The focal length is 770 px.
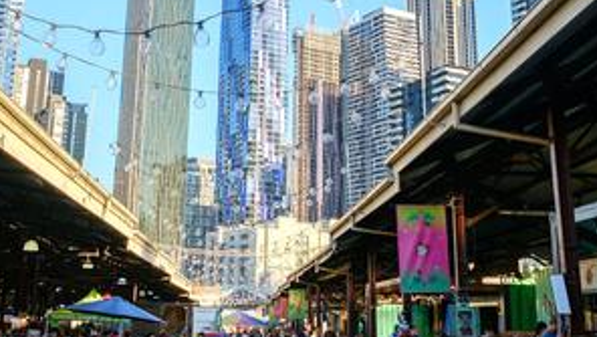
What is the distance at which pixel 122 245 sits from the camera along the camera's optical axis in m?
29.3

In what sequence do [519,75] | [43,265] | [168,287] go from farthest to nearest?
[168,287] → [43,265] → [519,75]

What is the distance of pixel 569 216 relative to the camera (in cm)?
1111

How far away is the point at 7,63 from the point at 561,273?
22240mm

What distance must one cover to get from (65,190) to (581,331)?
11.5 meters

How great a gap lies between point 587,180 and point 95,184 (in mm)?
12295

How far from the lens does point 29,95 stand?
59.5 meters

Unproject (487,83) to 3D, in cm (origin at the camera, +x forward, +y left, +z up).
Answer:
(1115, -268, 122)

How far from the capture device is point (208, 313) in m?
33.0

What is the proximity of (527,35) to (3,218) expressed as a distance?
17.8 metres

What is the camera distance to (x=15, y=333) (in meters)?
24.5

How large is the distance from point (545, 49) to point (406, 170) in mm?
8835

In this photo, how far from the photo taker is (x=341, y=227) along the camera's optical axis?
93.4 ft

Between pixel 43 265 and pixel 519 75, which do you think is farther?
pixel 43 265

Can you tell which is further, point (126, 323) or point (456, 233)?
point (126, 323)

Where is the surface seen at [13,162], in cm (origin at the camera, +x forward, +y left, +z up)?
(1403, 526, 12)

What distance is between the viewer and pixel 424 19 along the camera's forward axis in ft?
210

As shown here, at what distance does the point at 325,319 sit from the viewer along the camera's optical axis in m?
55.8

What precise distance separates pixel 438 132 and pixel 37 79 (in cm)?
5721

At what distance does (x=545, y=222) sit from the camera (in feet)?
77.7

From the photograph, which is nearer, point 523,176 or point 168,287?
point 523,176

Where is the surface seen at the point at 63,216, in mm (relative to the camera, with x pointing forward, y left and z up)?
(22995, 7047, -1433)

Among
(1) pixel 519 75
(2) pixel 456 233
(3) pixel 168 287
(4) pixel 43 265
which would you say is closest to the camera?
(1) pixel 519 75
